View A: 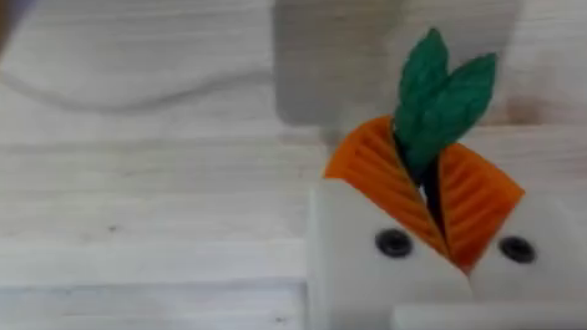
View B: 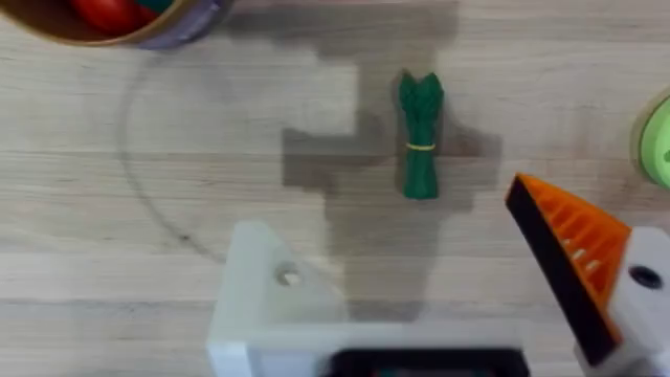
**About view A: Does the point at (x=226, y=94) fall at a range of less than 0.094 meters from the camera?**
No.

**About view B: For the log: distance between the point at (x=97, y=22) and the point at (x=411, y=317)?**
Approximately 0.338 meters.

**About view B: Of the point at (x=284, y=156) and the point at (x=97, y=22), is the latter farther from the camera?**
No.

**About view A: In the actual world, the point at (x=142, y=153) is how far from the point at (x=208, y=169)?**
Approximately 0.037 meters.

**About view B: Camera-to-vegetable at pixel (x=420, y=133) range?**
Approximately 0.302 meters.

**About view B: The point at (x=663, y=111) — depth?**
Approximately 0.313 meters.

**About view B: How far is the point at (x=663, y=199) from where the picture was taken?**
Approximately 0.330 meters.

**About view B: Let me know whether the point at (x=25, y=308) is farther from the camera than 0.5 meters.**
No.

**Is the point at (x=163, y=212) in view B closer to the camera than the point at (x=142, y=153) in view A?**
No.

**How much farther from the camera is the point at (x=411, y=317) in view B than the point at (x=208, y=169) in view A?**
0.091 meters.

